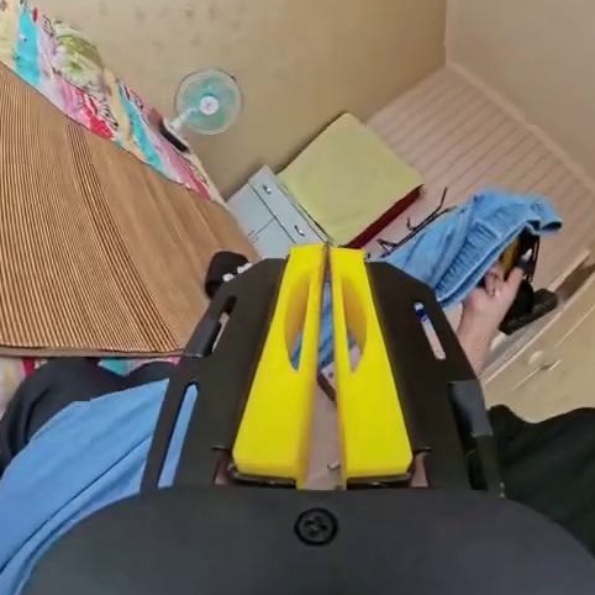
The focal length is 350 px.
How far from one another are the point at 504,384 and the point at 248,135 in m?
2.757

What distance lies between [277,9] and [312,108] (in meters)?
1.146

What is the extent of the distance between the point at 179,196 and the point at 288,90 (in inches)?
67.86

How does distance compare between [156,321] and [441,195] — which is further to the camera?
[441,195]

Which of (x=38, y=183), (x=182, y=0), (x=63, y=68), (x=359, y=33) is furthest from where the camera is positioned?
(x=359, y=33)

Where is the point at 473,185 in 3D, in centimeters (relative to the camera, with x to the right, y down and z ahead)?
(175.5, -109.6, 306.6)

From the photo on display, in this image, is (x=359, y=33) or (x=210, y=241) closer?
(x=210, y=241)

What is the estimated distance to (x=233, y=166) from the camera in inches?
118.80

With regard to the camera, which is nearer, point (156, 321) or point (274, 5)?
point (156, 321)

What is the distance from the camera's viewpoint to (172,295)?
956mm

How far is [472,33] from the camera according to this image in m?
2.548

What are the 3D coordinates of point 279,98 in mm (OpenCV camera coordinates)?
(-181, -1659, 2618)

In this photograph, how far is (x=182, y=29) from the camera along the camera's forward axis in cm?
164.4

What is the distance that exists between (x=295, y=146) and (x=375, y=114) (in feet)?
3.593

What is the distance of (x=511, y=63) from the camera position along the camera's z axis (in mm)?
2456

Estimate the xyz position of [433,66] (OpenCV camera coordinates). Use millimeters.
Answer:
(1559, -2686, 3271)

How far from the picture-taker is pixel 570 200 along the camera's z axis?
2.826 metres

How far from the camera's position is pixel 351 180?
316.3 centimetres

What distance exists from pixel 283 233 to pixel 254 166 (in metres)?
0.741

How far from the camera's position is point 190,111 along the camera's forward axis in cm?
190.8

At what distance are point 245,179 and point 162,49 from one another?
1.669 meters

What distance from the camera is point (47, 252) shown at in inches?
23.63

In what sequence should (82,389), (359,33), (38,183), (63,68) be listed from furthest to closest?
(359,33), (63,68), (38,183), (82,389)
